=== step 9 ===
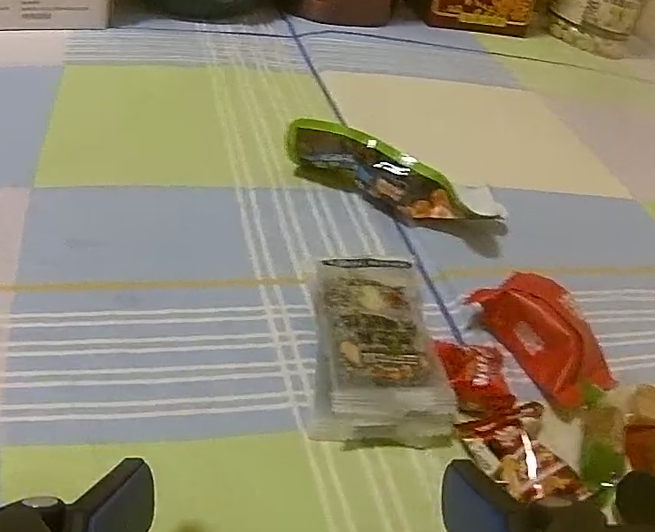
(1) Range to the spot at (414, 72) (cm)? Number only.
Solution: 47.8
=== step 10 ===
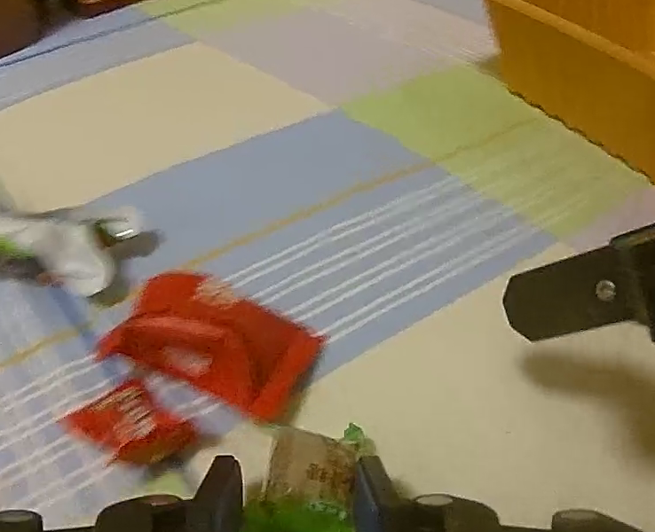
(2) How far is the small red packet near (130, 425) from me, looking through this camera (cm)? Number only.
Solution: 18.0
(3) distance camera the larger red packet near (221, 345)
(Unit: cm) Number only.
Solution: 19.4
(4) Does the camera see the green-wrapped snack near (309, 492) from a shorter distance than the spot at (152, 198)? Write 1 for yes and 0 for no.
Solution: 1
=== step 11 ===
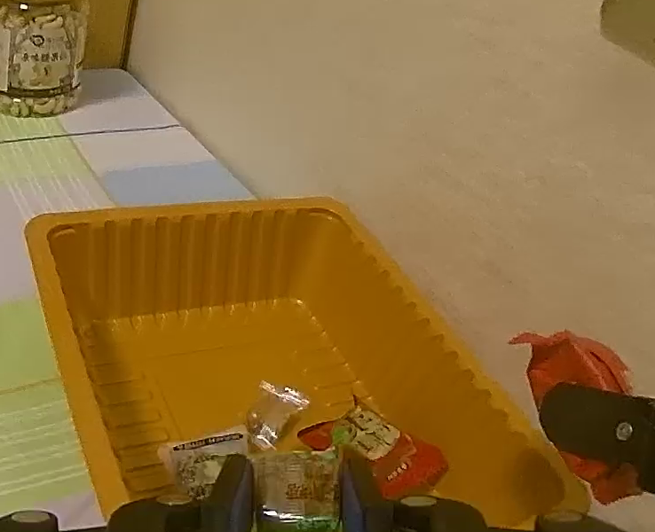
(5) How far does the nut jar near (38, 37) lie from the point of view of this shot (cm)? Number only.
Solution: 53.5
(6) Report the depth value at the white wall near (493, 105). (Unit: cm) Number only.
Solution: 36.8
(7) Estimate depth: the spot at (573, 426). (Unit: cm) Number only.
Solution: 17.7
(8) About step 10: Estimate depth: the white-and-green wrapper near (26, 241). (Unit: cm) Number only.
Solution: 23.9
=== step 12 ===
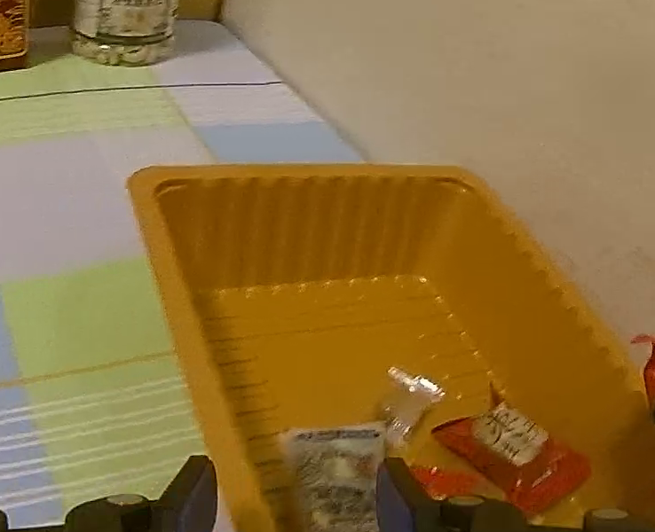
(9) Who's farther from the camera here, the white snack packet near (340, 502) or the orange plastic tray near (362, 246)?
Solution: orange plastic tray
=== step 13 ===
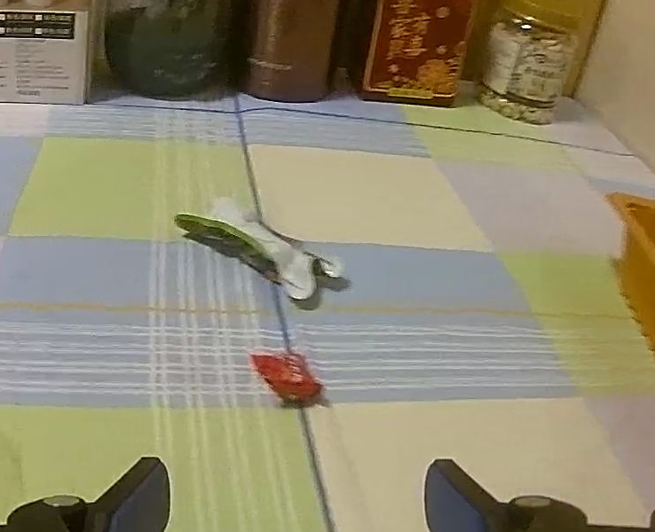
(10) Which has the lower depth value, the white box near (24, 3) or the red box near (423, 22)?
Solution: white box
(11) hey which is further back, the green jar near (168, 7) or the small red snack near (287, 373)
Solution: green jar
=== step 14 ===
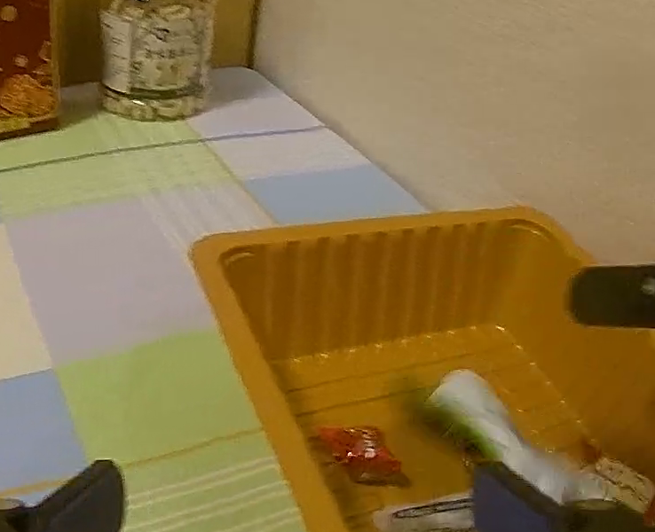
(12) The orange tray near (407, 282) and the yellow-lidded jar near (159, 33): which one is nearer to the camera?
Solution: orange tray
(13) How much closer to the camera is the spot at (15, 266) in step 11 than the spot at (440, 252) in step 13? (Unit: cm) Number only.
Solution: 6.8
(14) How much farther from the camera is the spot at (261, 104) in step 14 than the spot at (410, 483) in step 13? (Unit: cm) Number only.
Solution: 29.2
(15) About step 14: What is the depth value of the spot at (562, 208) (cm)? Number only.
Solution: 39.1
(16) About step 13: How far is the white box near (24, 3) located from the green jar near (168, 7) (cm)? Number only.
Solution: 13.1
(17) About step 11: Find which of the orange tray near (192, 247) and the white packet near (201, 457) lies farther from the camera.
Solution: orange tray
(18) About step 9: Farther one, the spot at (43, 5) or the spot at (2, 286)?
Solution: spot at (43, 5)
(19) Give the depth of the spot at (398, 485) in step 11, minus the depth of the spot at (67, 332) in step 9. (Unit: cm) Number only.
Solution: 9.1
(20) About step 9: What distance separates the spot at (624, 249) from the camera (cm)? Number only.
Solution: 34.1
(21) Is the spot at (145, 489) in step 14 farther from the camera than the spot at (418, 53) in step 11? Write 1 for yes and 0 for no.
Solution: 0
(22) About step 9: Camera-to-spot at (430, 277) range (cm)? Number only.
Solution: 29.4
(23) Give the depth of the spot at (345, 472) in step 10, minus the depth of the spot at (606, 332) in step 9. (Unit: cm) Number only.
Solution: -13.7
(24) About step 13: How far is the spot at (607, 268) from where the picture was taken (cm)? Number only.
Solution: 50.4
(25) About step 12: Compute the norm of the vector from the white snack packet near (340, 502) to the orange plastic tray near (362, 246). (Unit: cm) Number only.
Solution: 17.6
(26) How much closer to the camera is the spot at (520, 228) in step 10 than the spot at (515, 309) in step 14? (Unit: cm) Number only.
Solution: 10.9
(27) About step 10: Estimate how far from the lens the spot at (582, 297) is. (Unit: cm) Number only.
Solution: 15.2
